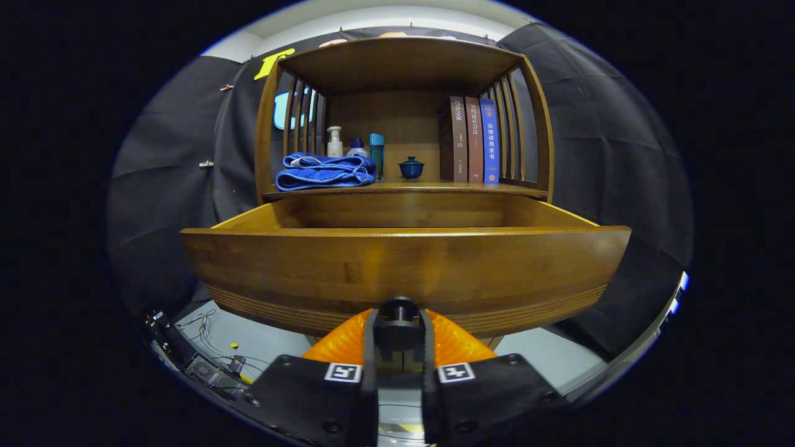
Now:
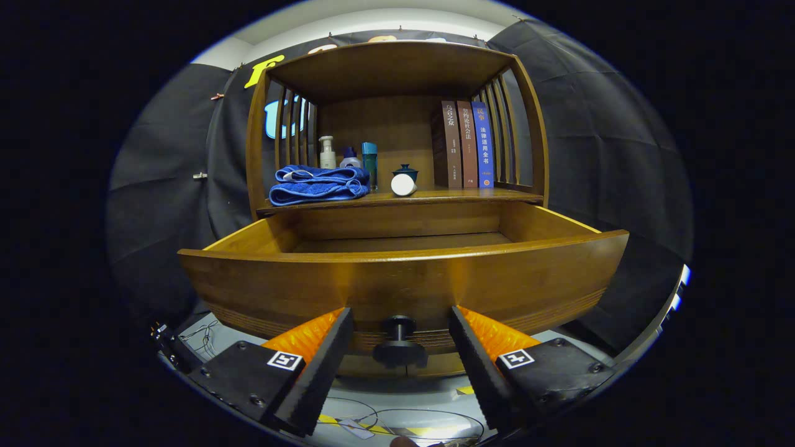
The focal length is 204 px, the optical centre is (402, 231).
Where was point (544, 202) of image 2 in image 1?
[548, 198]
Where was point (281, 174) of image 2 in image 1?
[288, 160]
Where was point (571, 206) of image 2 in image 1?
[575, 206]
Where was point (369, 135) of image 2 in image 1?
[377, 127]
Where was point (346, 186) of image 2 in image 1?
[353, 173]
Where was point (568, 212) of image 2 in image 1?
[572, 211]
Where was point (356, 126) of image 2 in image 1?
[365, 119]
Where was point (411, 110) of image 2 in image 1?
[420, 105]
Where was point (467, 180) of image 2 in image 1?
[472, 174]
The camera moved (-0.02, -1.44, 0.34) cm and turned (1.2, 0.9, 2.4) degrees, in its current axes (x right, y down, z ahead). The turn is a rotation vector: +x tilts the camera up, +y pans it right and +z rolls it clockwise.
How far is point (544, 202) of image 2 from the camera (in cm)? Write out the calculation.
Same point in image 1: (548, 198)
Lens distortion: too large to triangulate
Estimated depth ≈ 29.7 cm
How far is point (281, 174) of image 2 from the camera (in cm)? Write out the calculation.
Same point in image 1: (288, 160)
Lens distortion: too large to triangulate
Estimated depth ≈ 32.5 cm
